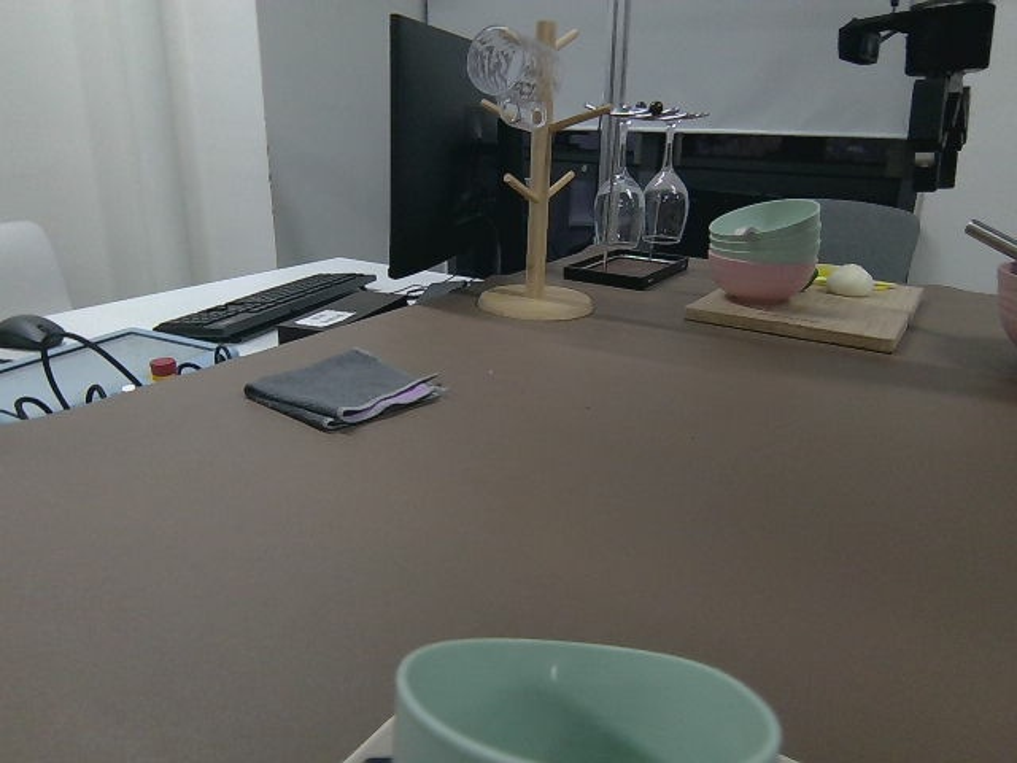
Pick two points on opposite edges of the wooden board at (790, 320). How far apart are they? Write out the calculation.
Physical size ≈ 25.3 cm
Edges: (700, 322), (909, 318)
Size in pixels = √((909 - 700)² + (322 - 318)²) = 209 px
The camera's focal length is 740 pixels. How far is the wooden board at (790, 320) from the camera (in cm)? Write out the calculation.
Depth = focal length · physical size / size in pixels = 740 · 25.3 / 209 = 89.6 cm
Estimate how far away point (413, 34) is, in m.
0.856
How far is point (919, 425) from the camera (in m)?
0.614
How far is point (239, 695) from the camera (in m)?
0.310
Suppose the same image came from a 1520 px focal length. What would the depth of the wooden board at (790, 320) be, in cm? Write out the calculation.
Depth = focal length · physical size / size in pixels = 1520 · 25.3 / 209 = 184.0 cm
